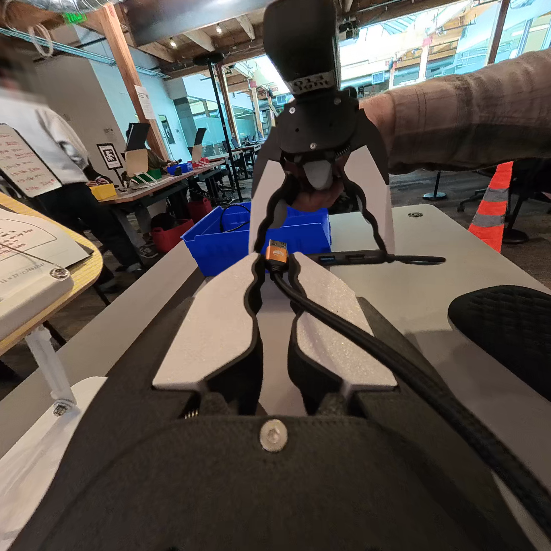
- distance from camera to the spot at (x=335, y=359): 69 millimetres.
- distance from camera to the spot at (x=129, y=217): 4318 millimetres.
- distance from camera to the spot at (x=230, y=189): 4943 millimetres.
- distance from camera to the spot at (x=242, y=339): 75 millimetres.
